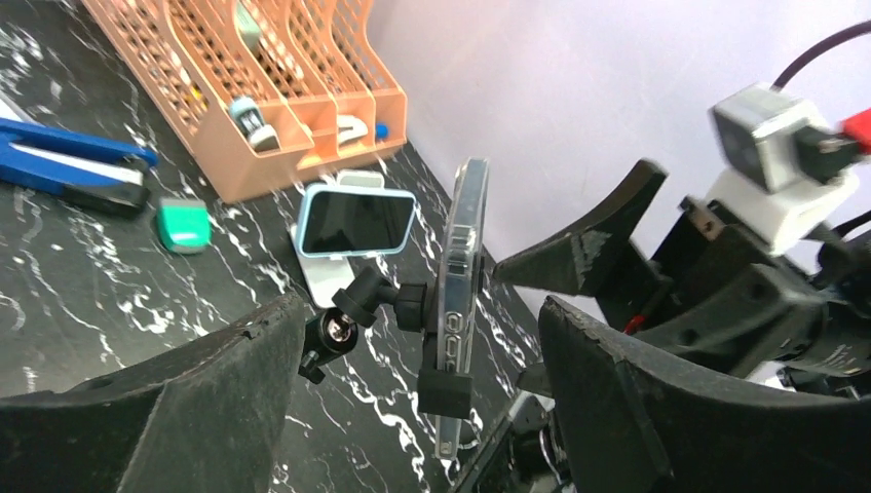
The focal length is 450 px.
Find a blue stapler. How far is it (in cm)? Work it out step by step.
Pixel: (85, 168)
Edge pixels: (65, 200), (80, 134)
Span in pixels = √((80 − 65)² + (200 − 134)²) = 68 px
Actual span ≈ 6.0 cm
Distance = focal length × actual span ÷ span in pixels = 450 × 6.0 ÷ 68 = 39.7 cm
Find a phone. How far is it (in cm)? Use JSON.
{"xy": [354, 218], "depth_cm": 47.9}
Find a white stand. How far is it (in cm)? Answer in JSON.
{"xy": [328, 272], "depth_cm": 53.4}
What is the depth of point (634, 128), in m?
0.647
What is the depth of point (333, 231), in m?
0.466
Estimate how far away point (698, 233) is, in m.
0.250
